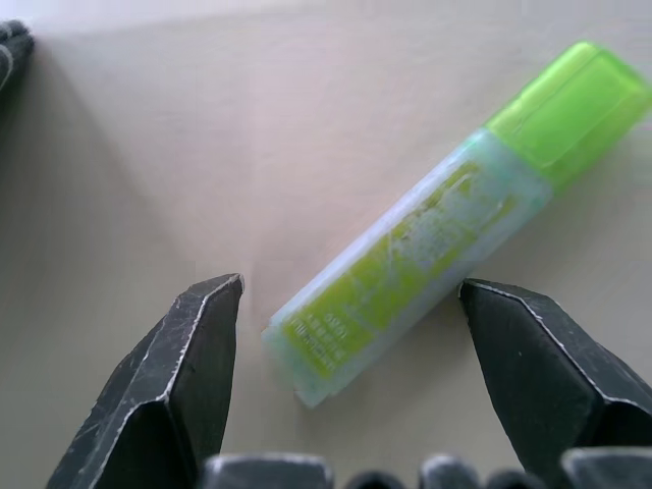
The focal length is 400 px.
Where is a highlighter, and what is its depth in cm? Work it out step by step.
Pixel: (428, 245)
Endpoints: (289, 367), (625, 64)
Size in the image = √((625 - 289)² + (367 - 64)²) = 452 px
Actual size ≈ 9.8 cm
Depth = focal length × actual size / size in the image = 400 × 9.8 / 452 = 8.7 cm
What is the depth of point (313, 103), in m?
0.11
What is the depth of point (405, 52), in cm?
10.7
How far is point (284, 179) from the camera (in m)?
0.11
